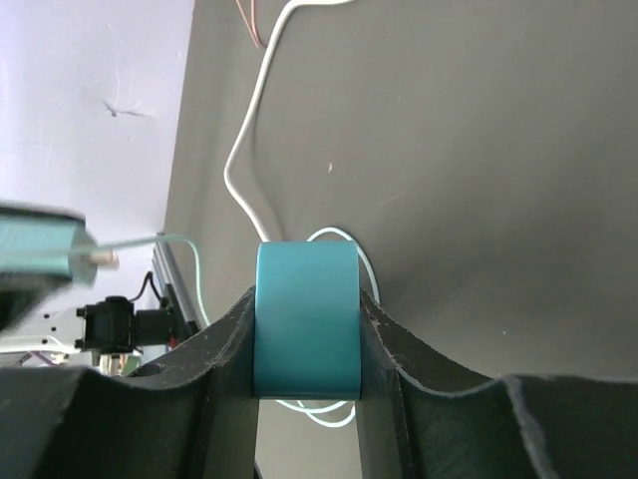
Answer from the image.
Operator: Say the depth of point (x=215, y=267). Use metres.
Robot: ~0.528m
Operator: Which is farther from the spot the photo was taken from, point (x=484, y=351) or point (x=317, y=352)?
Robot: point (x=484, y=351)
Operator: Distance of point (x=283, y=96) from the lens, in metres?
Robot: ~0.373m
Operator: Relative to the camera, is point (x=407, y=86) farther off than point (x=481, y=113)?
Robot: yep
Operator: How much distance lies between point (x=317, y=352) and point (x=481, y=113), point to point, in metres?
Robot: ~0.143m
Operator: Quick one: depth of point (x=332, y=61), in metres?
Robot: ~0.303m
